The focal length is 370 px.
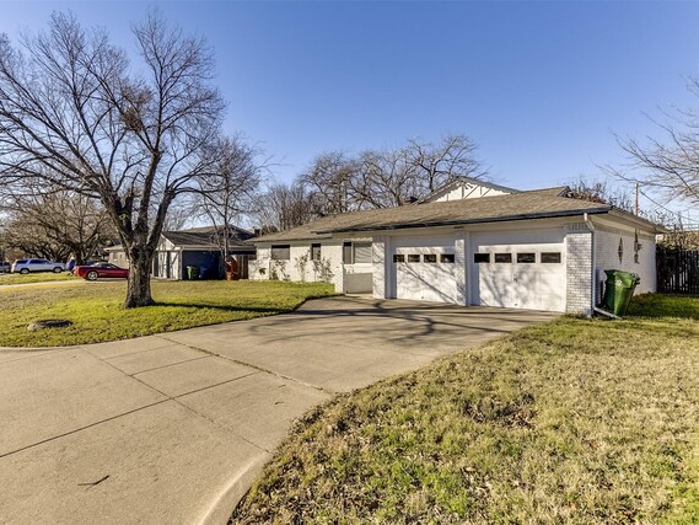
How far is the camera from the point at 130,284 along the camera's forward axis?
11.6 metres

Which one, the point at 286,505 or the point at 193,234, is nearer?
the point at 286,505

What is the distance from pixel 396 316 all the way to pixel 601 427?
6.61 metres

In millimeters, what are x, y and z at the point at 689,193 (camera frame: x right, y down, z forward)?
(7713, -1565, 8866)

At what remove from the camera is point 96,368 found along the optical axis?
5792 mm

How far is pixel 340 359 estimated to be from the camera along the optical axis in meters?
6.09

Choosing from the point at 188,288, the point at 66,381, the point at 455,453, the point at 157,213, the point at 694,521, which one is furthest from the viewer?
the point at 188,288

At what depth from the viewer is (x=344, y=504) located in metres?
2.58

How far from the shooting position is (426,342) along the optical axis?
7157 millimetres

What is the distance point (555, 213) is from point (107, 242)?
58891 mm

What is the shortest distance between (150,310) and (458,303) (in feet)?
31.0

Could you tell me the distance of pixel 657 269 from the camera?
16488 mm

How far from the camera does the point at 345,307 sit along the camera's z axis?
1180cm

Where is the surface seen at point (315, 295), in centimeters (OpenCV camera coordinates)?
(-137, 130, 1458)

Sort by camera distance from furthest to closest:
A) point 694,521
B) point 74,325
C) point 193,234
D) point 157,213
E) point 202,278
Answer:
1. point 193,234
2. point 202,278
3. point 157,213
4. point 74,325
5. point 694,521

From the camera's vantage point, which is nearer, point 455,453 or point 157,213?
point 455,453

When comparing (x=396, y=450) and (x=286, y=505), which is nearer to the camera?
(x=286, y=505)

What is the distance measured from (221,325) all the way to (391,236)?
679cm

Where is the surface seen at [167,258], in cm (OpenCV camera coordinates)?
(-1403, -29, 2815)

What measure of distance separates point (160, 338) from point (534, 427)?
7.08 m

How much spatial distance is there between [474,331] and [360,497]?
5.99 m

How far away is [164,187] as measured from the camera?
12.2 m

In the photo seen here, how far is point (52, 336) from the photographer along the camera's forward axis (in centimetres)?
785
